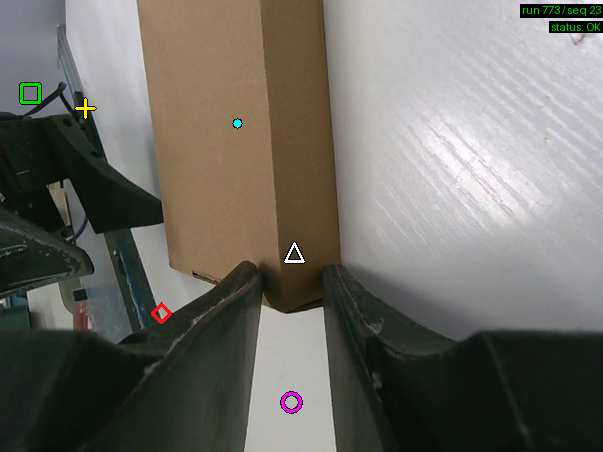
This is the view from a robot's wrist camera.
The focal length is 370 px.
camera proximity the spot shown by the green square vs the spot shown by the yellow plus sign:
The spot shown by the yellow plus sign
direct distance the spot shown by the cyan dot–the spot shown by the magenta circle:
15cm
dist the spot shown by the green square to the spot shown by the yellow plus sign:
31cm
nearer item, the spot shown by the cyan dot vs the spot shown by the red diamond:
The spot shown by the cyan dot
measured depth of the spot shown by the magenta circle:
20cm
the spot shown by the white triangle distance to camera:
14cm
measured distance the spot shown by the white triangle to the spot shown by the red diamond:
30cm
